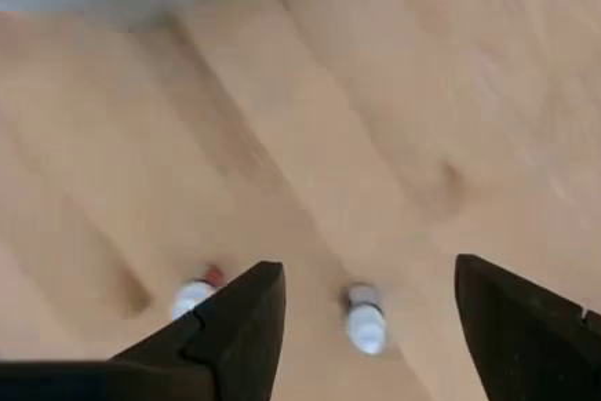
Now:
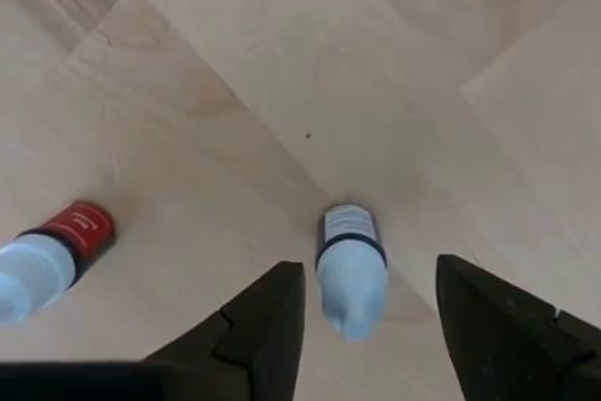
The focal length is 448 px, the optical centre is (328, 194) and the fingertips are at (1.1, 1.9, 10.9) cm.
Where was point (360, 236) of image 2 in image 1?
[373, 304]
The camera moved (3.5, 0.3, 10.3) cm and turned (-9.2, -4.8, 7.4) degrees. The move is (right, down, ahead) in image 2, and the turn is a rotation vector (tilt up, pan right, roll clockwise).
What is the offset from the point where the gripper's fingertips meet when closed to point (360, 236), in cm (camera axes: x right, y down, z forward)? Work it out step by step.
Match in image 1: (373, 304)
Lens distortion: small
With the camera's turn undone = (373, 304) rotated by (9.2, 4.8, -7.4) degrees = (419, 222)
Shift in x = 419 − 360 = 59 px
Pixels from centre = 419 − 328 = 91 px
Depth = (focal length × move right − pixels from centre × move ahead) ÷ shift = (448 × 3.5 − 91 × 10.3) ÷ 59 = (1568 − 937.3) ÷ 59 = 630.7 ÷ 59 = 10.7 cm
Right of the camera = (x − centre x) × depth ÷ focal length = (360 − 328) × 10.7 ÷ 448 = 0.8 cm
Down from the camera = (y − centre y) × depth ÷ focal length = (236 − 194) × 10.7 ÷ 448 = 1.0 cm
From the fingertips = (right, down, depth) − fingertips = (0.8, 1.0, 10.7) − (1.1, 1.9, 10.9) = (-0.3, -0.9, -0.2) cm
Would the fingertips close on that exact spot? yes
